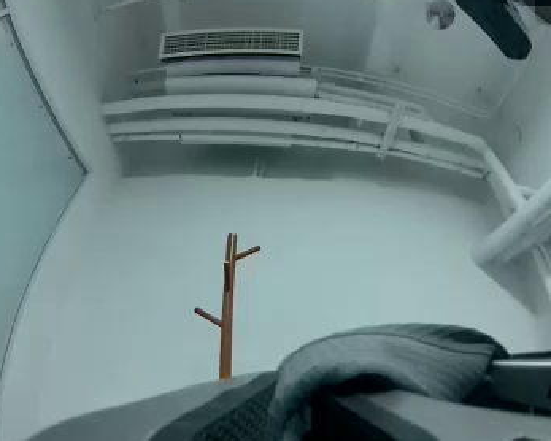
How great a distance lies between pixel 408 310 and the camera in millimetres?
956

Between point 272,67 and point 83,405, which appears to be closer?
point 83,405

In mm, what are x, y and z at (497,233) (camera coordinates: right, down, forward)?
(1417, 37, 1195)

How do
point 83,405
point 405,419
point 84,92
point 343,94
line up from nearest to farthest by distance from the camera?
point 405,419 < point 83,405 < point 84,92 < point 343,94

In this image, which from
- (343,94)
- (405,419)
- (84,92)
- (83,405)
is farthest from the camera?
(343,94)

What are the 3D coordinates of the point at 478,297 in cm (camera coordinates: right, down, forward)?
(117.5, 40.7, 107.2)

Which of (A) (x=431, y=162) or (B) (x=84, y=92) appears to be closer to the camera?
(B) (x=84, y=92)

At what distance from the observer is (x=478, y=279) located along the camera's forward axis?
1.13m

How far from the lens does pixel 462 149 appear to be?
1.54 meters

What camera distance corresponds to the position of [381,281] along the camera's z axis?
100.0cm

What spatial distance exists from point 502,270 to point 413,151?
39.50 inches

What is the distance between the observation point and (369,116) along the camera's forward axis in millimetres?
1357

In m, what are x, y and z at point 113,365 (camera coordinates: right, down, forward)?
(-0.550, 0.464, 0.622)

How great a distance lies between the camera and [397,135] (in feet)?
4.62

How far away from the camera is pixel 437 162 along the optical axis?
1447mm

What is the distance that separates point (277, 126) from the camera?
137.2cm

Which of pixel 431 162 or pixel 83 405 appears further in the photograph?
pixel 431 162

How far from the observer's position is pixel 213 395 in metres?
0.07

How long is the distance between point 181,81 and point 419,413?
1467mm

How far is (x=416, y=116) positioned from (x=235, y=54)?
3.905 feet

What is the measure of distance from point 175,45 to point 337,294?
5.244ft

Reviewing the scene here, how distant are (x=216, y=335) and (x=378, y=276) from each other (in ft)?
2.42

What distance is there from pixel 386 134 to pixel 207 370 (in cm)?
151.6
